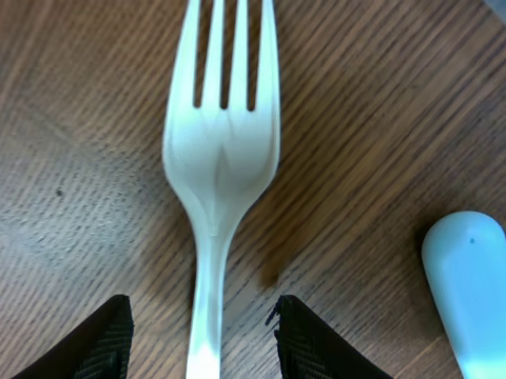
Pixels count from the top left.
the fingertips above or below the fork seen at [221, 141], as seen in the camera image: below
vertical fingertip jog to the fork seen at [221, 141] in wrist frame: up by 4 cm
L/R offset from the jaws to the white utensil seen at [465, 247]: right by 7 cm
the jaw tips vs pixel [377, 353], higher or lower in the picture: higher
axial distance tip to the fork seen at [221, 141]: 2 cm
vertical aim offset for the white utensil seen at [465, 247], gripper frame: up by 2 cm
